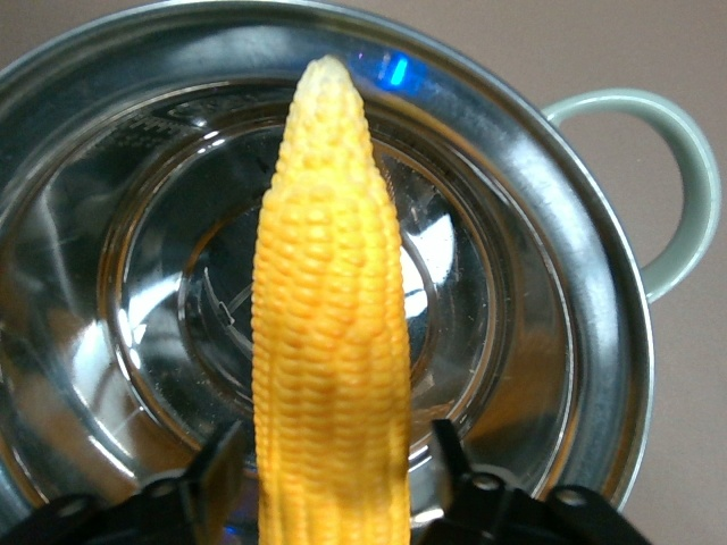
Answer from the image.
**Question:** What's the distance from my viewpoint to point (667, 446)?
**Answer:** The depth of point (667, 446) is 0.288 m.

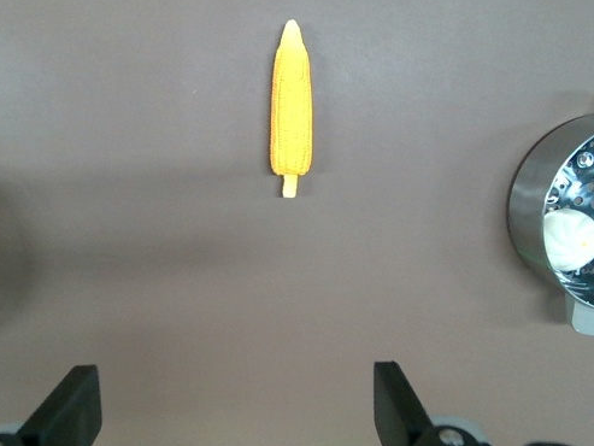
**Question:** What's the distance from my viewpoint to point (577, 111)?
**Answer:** The depth of point (577, 111) is 0.594 m.

